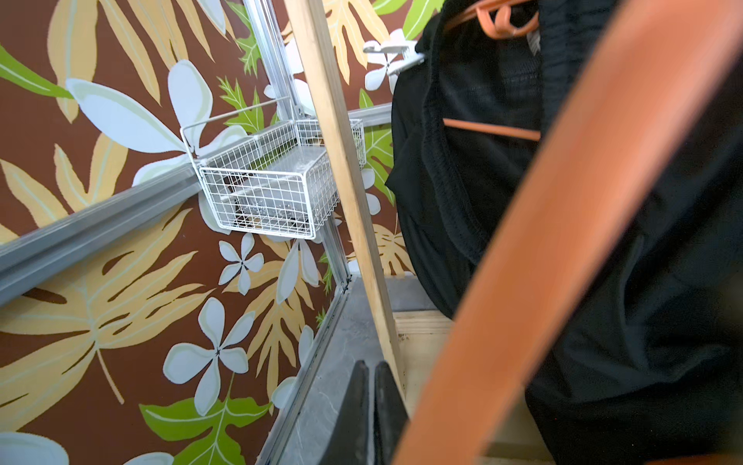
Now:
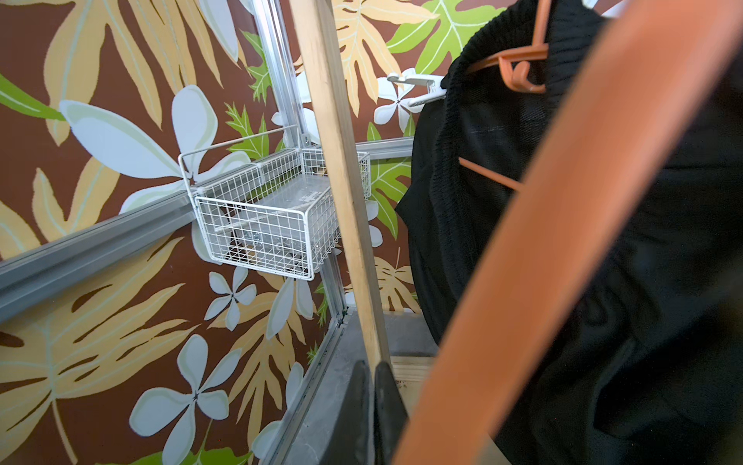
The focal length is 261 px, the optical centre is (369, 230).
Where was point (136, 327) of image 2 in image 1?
[159, 289]
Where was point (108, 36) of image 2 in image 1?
[101, 13]
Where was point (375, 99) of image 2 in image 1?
[365, 64]
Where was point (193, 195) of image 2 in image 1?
[197, 166]
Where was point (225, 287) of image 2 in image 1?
[234, 255]
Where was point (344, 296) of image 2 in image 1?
[347, 264]
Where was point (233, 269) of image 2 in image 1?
[241, 238]
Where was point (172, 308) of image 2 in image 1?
[188, 273]
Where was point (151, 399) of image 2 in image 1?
[179, 353]
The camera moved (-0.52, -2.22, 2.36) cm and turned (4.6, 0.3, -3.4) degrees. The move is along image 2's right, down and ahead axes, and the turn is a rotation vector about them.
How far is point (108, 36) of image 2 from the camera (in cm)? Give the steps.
Same point in image 1: (101, 13)
Lens distortion: small, but non-square pixels can throw off triangulation
Estimated depth: about 25.7 cm
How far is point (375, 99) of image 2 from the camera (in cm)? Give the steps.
Same point in image 1: (365, 64)
Lens distortion: small, but non-square pixels can throw off triangulation
Estimated depth: about 48.5 cm
